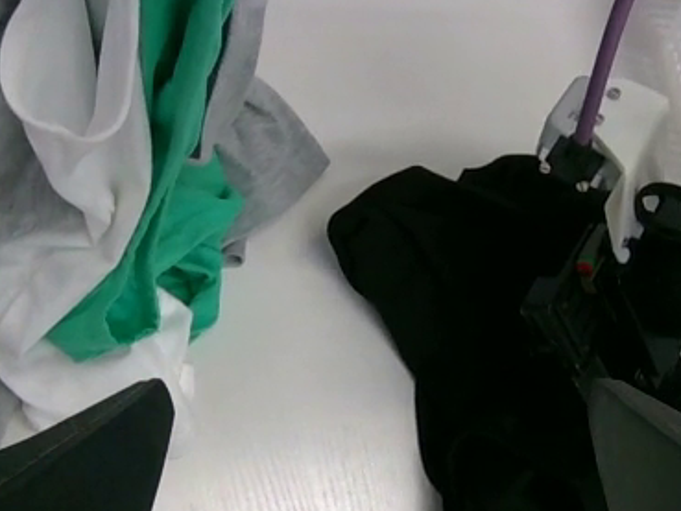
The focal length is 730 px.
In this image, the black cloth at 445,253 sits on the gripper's right.
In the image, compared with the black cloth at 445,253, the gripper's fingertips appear lower.
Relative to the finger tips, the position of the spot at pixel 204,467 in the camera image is lower.
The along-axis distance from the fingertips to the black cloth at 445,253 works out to 204 mm.
